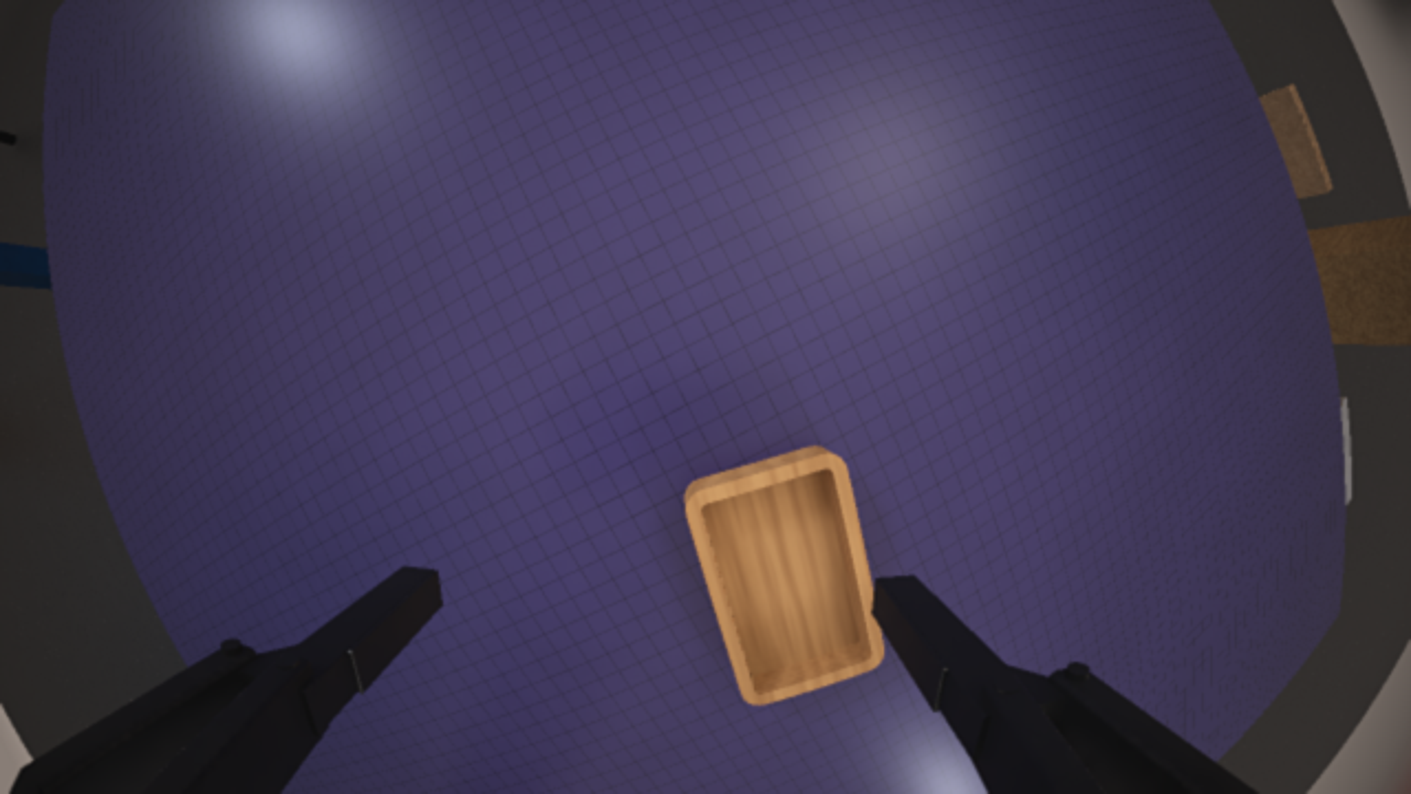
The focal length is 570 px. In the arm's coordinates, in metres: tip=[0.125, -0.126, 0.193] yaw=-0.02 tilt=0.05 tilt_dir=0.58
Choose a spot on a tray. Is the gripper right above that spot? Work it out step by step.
Tray: at (785, 572)
Going straight down, the gripper lands at: (658, 496)
Gap right in the picture ≈ 0.054 m
Gap up in the picture ≈ -0.034 m
Picture right, in the arm's axes = (cos(yaw), sin(yaw)) = (cos(-0.02), sin(-0.02)) = (1.000, -0.020)
Picture up, in the arm's axes = (-sin(yaw), cos(yaw)) = (0.020, 1.000)
Move = gap right · picture right + gap up · picture up = 0.054 · (1.000, -0.020) + (-0.034) · (0.020, 1.000) = (0.053, -0.035) m
New position = tip + move = (0.125, -0.126) + (0.053, -0.035) = (0.178, -0.161) m
Length of the move = √(0.053² + (-0.035)²) = 0.064 m
Lined up (within 0.02 m)? 0.064 ≥ 0.02, so no
